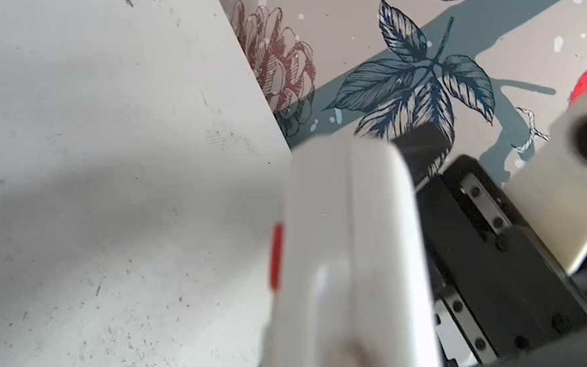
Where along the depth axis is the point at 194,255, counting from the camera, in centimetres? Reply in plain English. Approximately 46.5cm.
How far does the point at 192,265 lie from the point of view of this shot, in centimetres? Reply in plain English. Close to 45.7cm.
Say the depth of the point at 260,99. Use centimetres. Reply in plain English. Around 78.7cm.
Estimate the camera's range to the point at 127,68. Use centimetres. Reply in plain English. Depth: 48.4cm.
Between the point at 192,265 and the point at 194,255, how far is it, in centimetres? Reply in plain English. Best guess: 1.1cm.
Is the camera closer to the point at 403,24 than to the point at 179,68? No
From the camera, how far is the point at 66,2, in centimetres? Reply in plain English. It's roughly 43.7cm from the lens.
